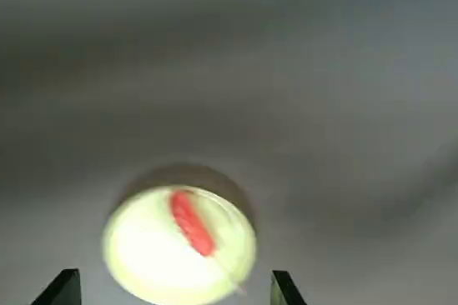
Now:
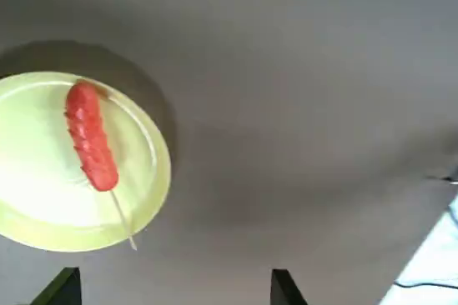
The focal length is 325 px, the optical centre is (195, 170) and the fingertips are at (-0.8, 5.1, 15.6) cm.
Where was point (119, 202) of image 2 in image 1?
[221, 261]
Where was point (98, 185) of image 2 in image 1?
[203, 253]
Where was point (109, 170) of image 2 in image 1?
[209, 241]
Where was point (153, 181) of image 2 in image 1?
[242, 240]
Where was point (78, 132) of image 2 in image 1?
[182, 222]
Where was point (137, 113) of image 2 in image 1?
[215, 197]
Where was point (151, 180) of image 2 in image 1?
[240, 240]
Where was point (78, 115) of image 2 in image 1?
[180, 212]
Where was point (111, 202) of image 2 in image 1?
[215, 263]
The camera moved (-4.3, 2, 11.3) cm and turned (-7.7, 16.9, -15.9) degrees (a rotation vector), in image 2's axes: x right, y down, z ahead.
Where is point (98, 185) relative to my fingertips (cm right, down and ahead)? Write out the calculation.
In image 1: (203, 253)
Lens distortion: small, but the shift is too small to rely on once the turn is undone
Depth by eye ≈ 27.7 cm
Right of the camera = (x - centre x) × depth / focal length = (98 - 195) × 27.7 / 325 = -8.3 cm
Down from the camera = (y - centre y) × depth / focal length = (185 - 170) × 27.7 / 325 = 1.3 cm
From the fingertips = (right, down, depth) - fingertips = (-8.3, 1.3, 27.7) - (-0.8, 5.1, 15.6) = (-7.5, -3.8, 12.1) cm
Between the fingers? no
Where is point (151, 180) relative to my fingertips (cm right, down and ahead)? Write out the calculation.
In image 1: (240, 240)
Lens distortion: small
Without the rotation = (240, 240) rotated by (7.7, -16.9, 15.9) degrees = (130, 192)
Shift in x = 130 - 151 = -21 px
Pixels from centre = 130 - 195 = -65 px
Depth = (focal length × move right - pixels from centre × move ahead) / shift = (325 × (-4.3) - (-65) × 11.3) / (-21) = (-1397.5 - (-734.5)) / (-21) = -663 / (-21) = 31.6 cm
Right of the camera = (x - centre x) × depth / focal length = (151 - 195) × 31.6 / 325 = -4.3 cm
Down from the camera = (y - centre y) × depth / focal length = (180 - 170) × 31.6 / 325 = 1.0 cm
From the fingertips = (right, down, depth) - fingertips = (-4.3, 1.0, 31.6) - (-0.8, 5.1, 15.6) = (-3.5, -4.1, 16.0) cm
Between the fingers? no
